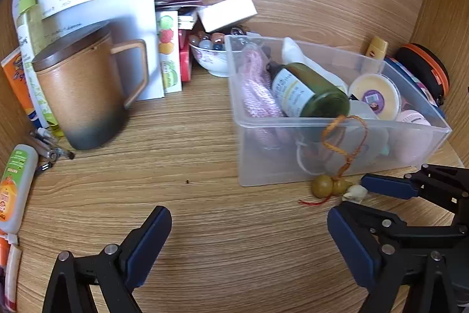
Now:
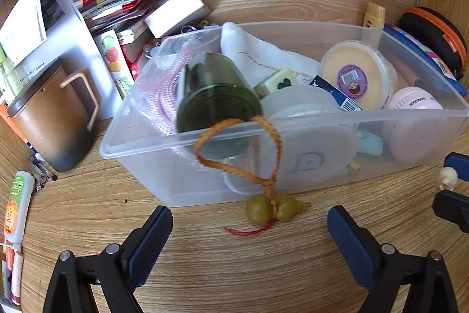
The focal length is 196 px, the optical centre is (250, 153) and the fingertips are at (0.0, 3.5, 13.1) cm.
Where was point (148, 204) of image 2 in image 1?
[217, 184]
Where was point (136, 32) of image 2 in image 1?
[194, 21]
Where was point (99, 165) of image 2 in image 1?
[141, 145]
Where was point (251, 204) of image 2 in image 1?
[318, 181]
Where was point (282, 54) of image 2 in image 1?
[324, 72]
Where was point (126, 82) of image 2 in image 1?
[171, 67]
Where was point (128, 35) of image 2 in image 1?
[187, 21]
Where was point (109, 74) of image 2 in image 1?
[157, 55]
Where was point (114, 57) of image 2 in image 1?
[167, 38]
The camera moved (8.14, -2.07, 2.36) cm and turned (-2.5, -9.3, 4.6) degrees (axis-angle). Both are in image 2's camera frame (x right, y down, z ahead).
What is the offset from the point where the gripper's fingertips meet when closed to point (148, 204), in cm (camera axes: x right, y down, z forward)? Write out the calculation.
Match in image 1: (217, 184)
Lens distortion: too large to triangulate
Depth by eye ~ 13.7 cm
Right of the camera ~ -8.0 cm
Down from the camera ~ 4.0 cm
From the fingertips = (right, down, depth) - fingertips = (-8.0, 4.0, 13.7) - (0.0, 3.5, 13.1) = (-8.0, 0.5, 0.6) cm
Between the fingers? no
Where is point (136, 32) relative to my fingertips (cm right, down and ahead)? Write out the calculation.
Match in image 1: (194, 21)
Lens distortion: too large to triangulate
Depth by eye ~ 16.4 cm
Right of the camera ~ -12.9 cm
Down from the camera ~ -13.8 cm
From the fingertips = (right, down, depth) - fingertips = (-12.9, -13.8, 16.4) - (0.0, 3.5, 13.1) = (-12.9, -17.3, 3.3) cm
Between the fingers? no
